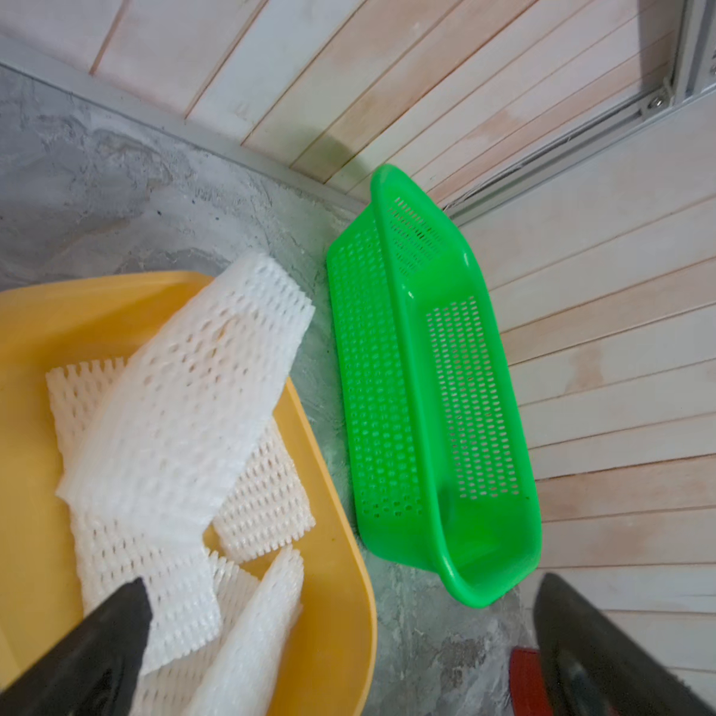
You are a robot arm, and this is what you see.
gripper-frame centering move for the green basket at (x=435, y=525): Right 6.5 cm and down 12.4 cm.
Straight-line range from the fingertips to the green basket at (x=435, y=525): 19.4 cm.
